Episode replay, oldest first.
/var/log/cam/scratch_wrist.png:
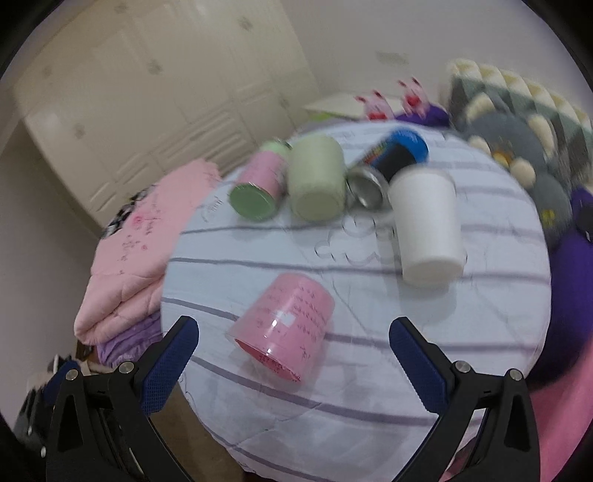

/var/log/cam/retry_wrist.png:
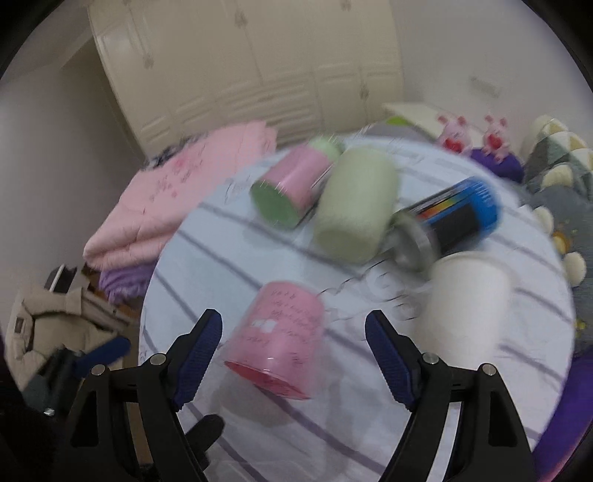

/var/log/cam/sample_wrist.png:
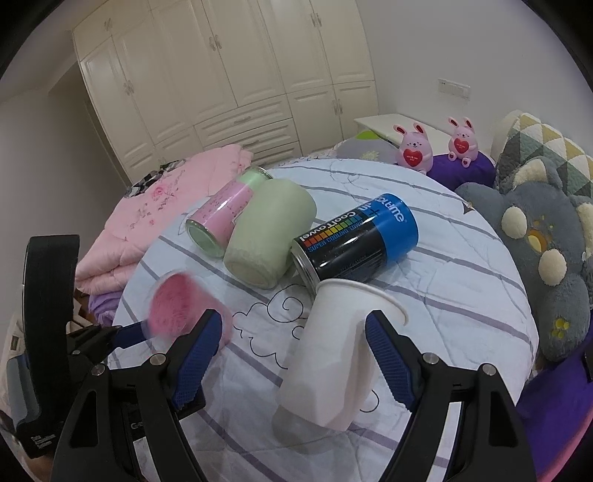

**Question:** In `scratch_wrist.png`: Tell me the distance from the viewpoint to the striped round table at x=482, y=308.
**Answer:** 13.8 centimetres

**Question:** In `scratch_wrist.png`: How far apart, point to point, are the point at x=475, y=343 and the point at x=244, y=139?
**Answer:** 202.4 centimetres

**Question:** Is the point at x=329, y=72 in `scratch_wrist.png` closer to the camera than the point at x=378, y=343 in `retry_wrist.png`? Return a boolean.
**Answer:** false

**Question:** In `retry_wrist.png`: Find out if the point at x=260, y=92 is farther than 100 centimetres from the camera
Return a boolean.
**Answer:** true

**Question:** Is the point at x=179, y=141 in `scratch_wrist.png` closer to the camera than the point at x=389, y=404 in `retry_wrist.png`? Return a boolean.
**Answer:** false

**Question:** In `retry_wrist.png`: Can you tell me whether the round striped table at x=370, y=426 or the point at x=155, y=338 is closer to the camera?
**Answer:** the round striped table at x=370, y=426

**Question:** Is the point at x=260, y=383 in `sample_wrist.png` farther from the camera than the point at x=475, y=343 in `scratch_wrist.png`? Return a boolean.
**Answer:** true

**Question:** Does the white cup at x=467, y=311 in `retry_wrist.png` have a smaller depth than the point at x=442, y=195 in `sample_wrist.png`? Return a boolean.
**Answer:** true

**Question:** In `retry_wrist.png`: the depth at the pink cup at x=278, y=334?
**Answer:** 12.2 centimetres

